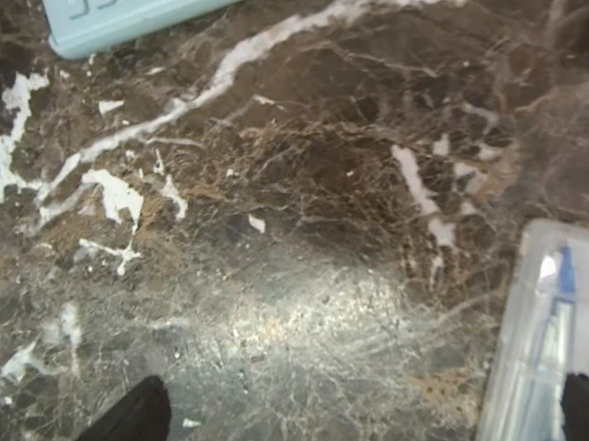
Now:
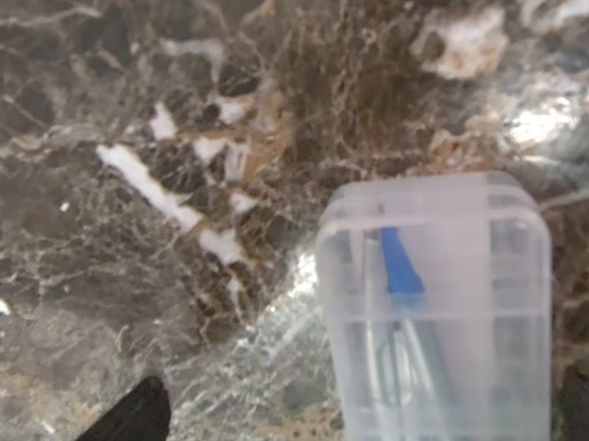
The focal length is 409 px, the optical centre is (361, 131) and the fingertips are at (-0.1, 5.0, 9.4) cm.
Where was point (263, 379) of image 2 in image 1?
[426, 337]
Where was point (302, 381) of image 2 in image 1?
[452, 346]
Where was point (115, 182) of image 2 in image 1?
[392, 170]
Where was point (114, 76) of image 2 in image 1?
[426, 110]
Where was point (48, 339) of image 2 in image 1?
[281, 260]
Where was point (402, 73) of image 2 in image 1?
out of view
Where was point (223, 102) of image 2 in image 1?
[484, 146]
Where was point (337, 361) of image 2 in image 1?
[508, 324]
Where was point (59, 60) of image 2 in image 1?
[397, 90]
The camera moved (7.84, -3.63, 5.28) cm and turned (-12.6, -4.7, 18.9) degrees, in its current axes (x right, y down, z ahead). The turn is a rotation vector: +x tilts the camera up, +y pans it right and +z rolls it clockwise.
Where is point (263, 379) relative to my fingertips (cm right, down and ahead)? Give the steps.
Match in image 1: (426, 337)
Lens distortion: small
Without the rotation = (426, 337) rotated by (12.6, 4.7, -18.9) degrees = (501, 204)
Parallax in x = 501 − 263 = 238 px
Pixels from centre = 501 − 361 = 140 px
Depth = (focal length × move right − pixels from centre × move ahead) / parallax = (409 × 7.84 − 140 × 5.28) / 238 = (3206.56 − 739.2) / 238 = 2467.36 / 238 = 10.4 cm
Right of the camera ≈ -2.5 cm
Down from the camera ≈ 5.9 cm
Offset = (right, down, depth) − fingertips = (-2.5, 5.9, 10.4) − (-0.1, 5.0, 9.4) = (-2.4, 0.9, 1.0) cm
Would the fingertips close on that exact spot? maybe
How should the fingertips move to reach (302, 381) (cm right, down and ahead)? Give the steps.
Match in image 1: (452, 346)
Lens distortion: small
Without the rotation = (452, 346) rotated by (12.6, 4.7, -18.9) degrees = (527, 204)
Parallax in x = 527 − 302 = 225 px
Pixels from centre = 527 − 361 = 166 px
Depth = (focal length × move right − pixels from centre × move ahead) / parallax = (409 × 7.84 − 166 × 5.28) / 225 = (3206.56 − 876.48) / 225 = 2330.08 / 225 = 10.4 cm
Right of the camera ≈ -1.5 cm
Down from the camera ≈ 6.0 cm
Offset = (right, down, depth) − fingertips = (-1.5, 6.0, 10.4) − (-0.1, 5.0, 9.4) = (-1.4, 1.0, 1.0) cm
Would the fingertips close on that exact spot? maybe
